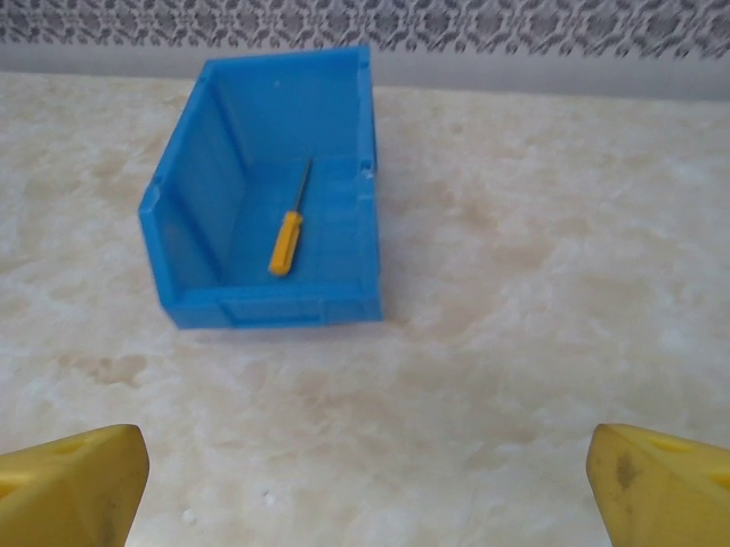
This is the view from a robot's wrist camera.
At what distance from the camera does point (383, 286) appear? Round it.
Roughly 37 centimetres
Calculate the distance from point (576, 90) to point (241, 91). Round it.
Roughly 39 centimetres
If I drew a straight line from point (331, 266) to point (673, 452), how long would it be? Round it.
Roughly 32 centimetres
Can you tell how much farther the camera is from point (19, 125) than from point (241, 91)? Round it.
Roughly 17 centimetres
Work out how far point (331, 266) is from the camera's viewpoint. Round it.
Roughly 39 centimetres
